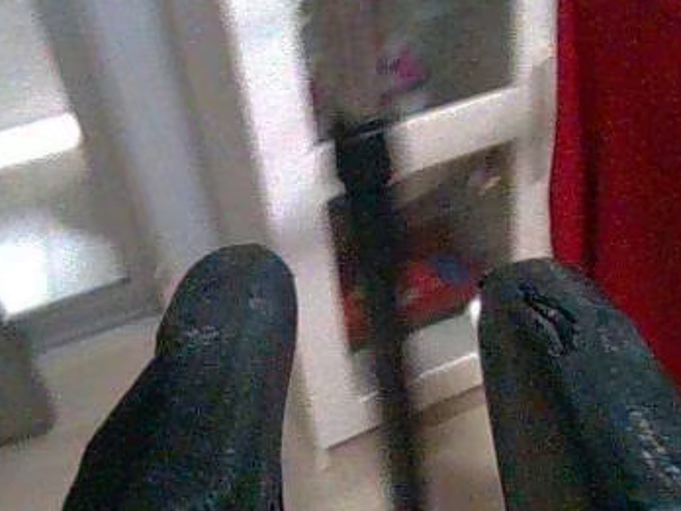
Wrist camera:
Along the camera's viewing axis, the point at <267, 173> is 29 inches out.
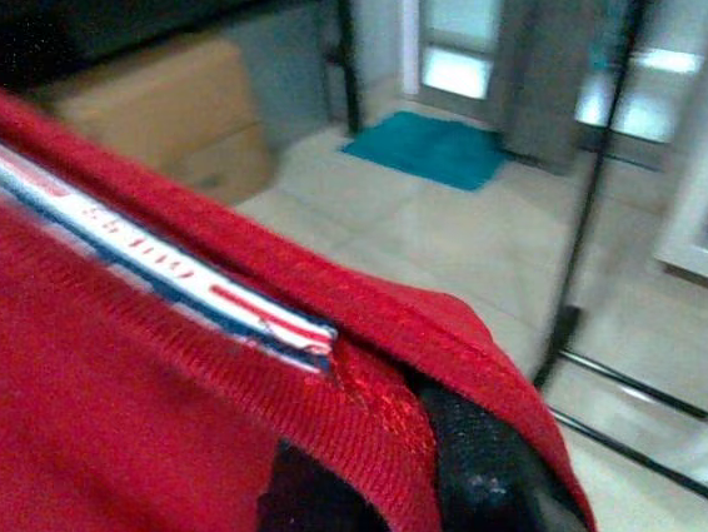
Along the camera's viewing axis, the point at <220, 282> is 3 inches out.
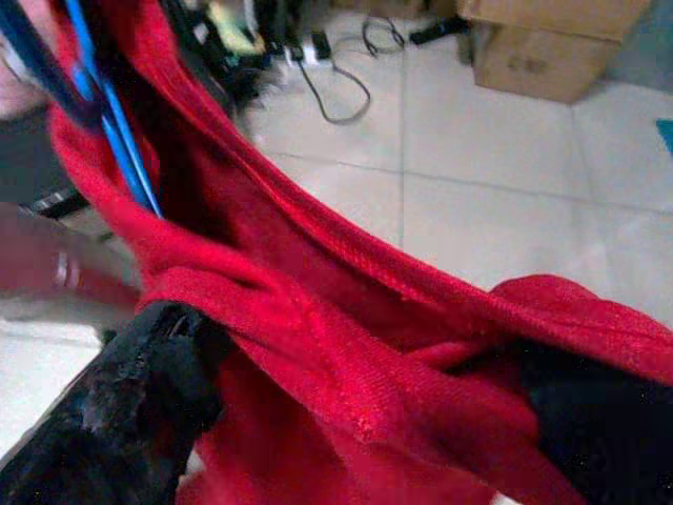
Along the camera's viewing axis, the point at <38, 384> is 31 inches out.
